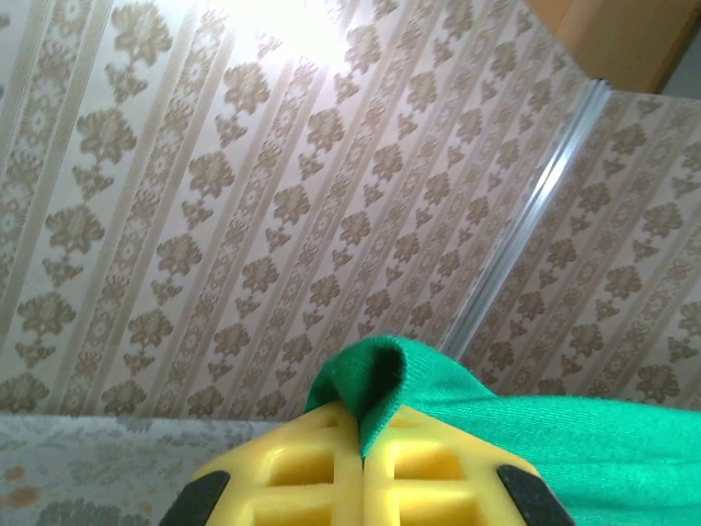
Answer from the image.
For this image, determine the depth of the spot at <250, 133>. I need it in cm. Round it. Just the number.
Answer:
63
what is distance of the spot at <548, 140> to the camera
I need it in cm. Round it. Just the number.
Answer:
96
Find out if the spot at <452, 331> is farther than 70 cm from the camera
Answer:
yes
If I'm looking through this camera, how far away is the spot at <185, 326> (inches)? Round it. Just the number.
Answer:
28
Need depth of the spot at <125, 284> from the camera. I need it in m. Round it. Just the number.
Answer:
0.64
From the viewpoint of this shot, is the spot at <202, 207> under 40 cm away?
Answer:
no
